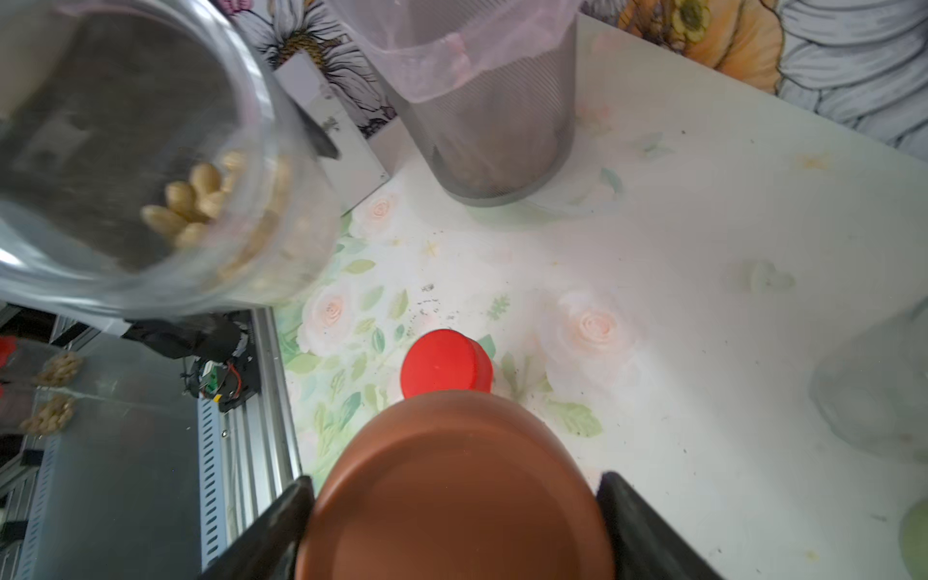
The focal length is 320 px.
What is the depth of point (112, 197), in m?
0.144
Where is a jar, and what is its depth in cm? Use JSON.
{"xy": [137, 89], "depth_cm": 13.7}
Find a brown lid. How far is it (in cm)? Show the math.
Location: (456, 492)
Endpoints: (323, 485), (587, 485)
Span in the image = 587 - 323 = 264 px
Actual span ≈ 6.3 cm
Depth = focal length * actual span / span in the image = 320 * 6.3 / 264 = 7.6 cm
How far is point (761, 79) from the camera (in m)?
0.394
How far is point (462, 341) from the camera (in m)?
0.252
